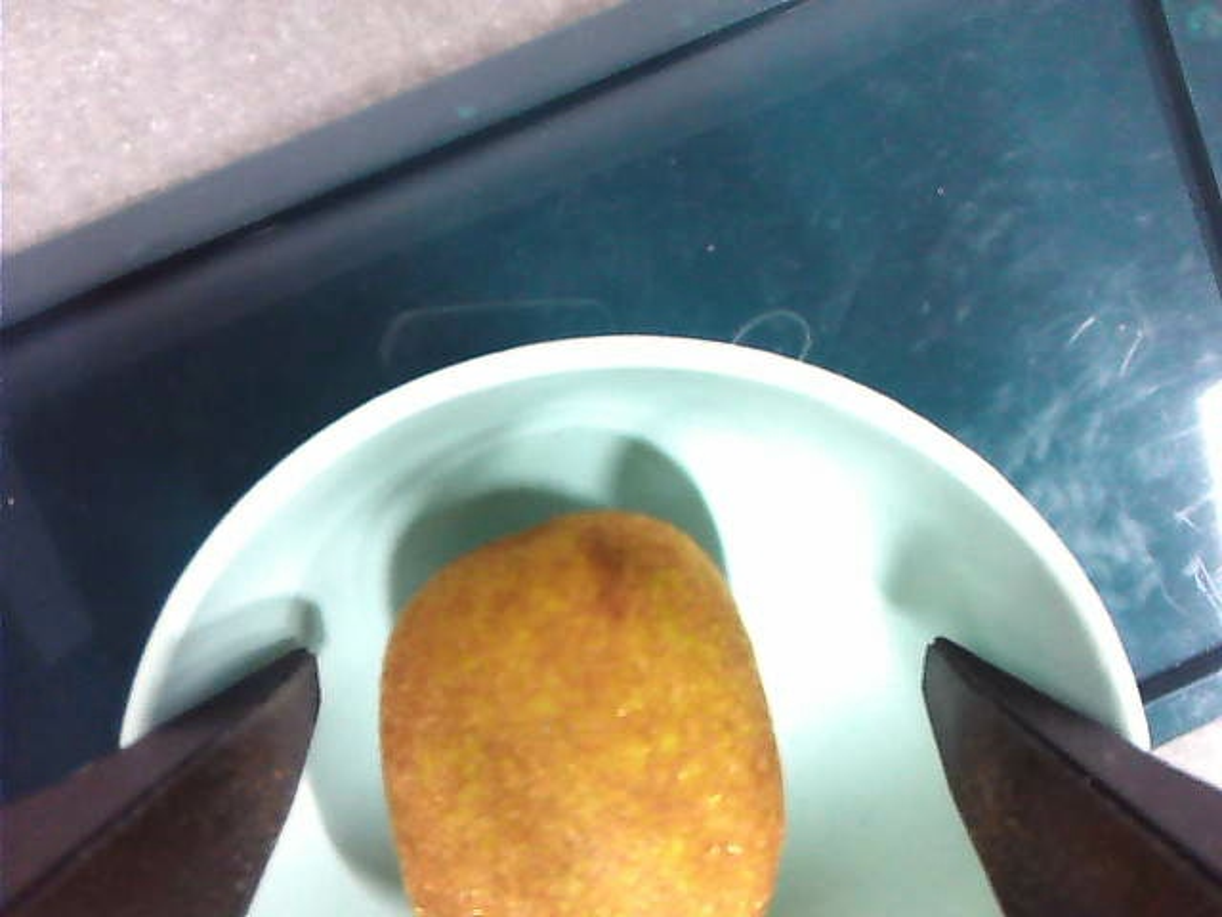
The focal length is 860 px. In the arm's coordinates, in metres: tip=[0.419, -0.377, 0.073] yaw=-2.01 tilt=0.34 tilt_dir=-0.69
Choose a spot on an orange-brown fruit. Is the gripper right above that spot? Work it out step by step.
Orange-brown fruit: at (583, 717)
Spot straight below the gripper: (632, 667)
Offset right in the picture ≈ -0.007 m
Offset up in the picture ≈ -0.002 m
Picture right, in the arm's axes = (cos(yaw), sin(yaw)) = (cos(-2.01), sin(-2.01)) = (-0.425, -0.905)
Picture up, in the arm's axes = (-sin(yaw), cos(yaw)) = (0.905, -0.425)
Move = offset right * picture right + offset up * picture up = -0.007 * (-0.425, -0.905) + (-0.002) * (0.905, -0.425) = (0.001, 0.007) m
New position = tip + move = (0.419, -0.377) + (0.001, 0.007) = (0.420, -0.370) m
Length of the move = sqrt(0.001^2 + 0.007^2) = 0.007 m
Lined up (within 0.02 m)? 0.007 < 0.02, so yes
